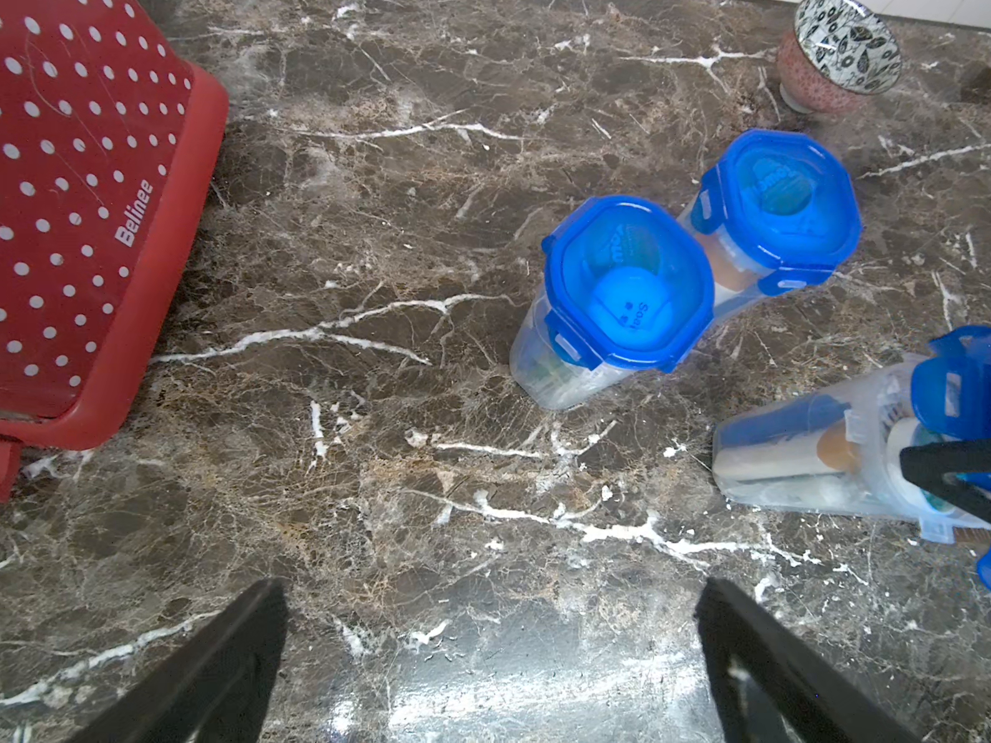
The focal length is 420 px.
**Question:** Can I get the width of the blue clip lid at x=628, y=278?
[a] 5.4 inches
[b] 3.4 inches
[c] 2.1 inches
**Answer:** [b]

